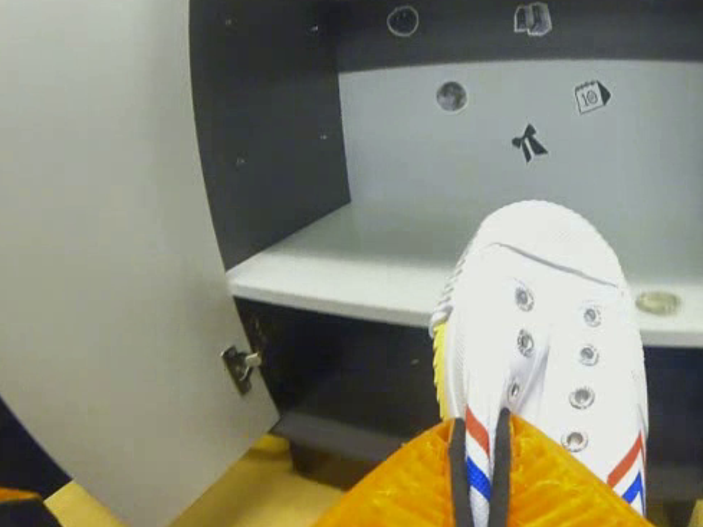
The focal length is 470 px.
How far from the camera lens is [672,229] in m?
0.399

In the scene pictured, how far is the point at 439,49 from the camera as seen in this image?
1.611ft

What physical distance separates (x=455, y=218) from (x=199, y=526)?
54.2cm

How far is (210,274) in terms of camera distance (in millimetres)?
430

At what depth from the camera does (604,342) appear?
151 mm

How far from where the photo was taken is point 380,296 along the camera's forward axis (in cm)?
35.7

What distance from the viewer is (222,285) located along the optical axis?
0.444 m

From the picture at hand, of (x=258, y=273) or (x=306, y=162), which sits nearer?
(x=258, y=273)

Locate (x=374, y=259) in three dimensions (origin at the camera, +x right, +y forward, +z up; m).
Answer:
(0.022, 0.438, 0.005)

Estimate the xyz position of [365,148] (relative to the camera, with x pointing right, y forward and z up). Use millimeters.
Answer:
(15, 604, 176)

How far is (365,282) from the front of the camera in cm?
38.9

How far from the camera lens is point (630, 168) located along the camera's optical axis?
0.441m

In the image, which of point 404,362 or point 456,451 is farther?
point 404,362

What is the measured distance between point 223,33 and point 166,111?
114 mm

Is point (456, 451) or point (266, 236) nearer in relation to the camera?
point (456, 451)

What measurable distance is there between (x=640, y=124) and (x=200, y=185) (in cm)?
47.2

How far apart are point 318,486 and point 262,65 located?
1.790 feet
